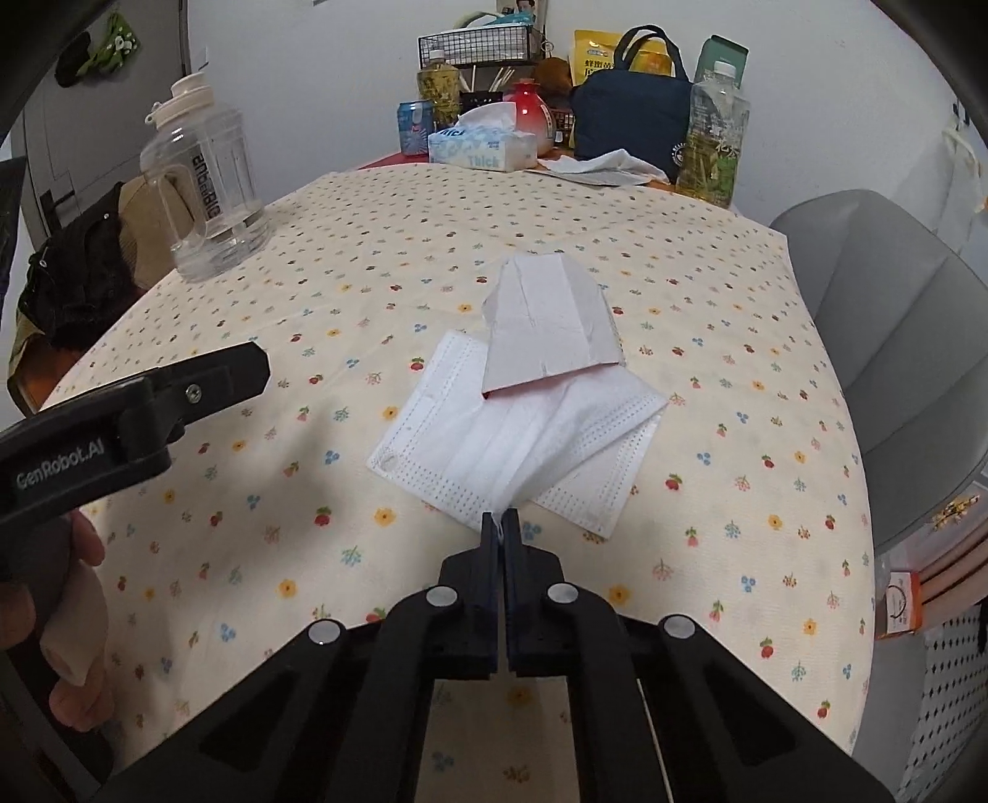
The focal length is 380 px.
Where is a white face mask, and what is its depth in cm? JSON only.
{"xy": [471, 456], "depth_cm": 14.7}
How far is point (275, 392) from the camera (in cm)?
17.7
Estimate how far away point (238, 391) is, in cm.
10.1
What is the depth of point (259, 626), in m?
0.104
